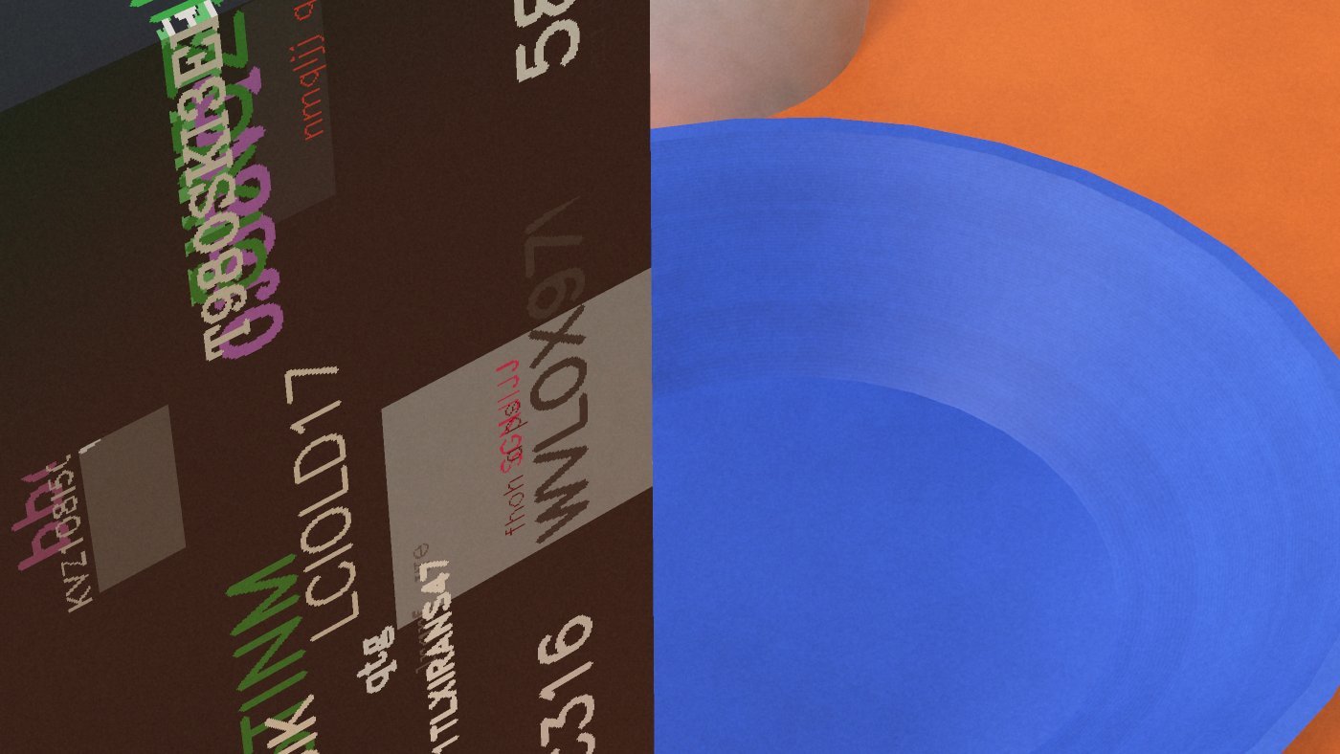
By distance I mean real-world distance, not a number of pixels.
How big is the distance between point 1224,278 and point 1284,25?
97 millimetres

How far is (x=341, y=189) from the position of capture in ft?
0.800

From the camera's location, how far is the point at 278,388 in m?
0.250

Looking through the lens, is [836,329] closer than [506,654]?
No

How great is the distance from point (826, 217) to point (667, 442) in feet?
0.134

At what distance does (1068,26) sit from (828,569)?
5.22 inches

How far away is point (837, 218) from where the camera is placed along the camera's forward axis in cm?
49.2

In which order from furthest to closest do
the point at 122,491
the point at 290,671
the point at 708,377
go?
the point at 708,377 → the point at 290,671 → the point at 122,491

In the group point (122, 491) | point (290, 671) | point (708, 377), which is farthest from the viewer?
point (708, 377)

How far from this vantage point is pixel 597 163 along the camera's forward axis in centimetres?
26.0

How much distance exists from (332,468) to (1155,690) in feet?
0.650

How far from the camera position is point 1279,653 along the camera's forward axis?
0.426 m

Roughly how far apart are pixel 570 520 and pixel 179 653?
0.037 meters

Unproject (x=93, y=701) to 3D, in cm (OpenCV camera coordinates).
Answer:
(-4.1, 2.3, 25.5)

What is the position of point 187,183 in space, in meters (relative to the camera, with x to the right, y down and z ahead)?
(-0.032, -0.013, 0.234)

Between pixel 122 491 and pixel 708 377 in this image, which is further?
pixel 708 377

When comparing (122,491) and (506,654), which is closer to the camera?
(122,491)

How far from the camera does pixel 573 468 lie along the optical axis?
27.8cm

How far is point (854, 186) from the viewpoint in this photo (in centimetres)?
49.3

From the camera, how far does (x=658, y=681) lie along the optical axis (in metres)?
0.443

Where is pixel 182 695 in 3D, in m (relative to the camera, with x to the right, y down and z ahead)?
(-0.036, 0.023, 0.261)

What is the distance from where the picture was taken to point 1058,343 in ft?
1.577
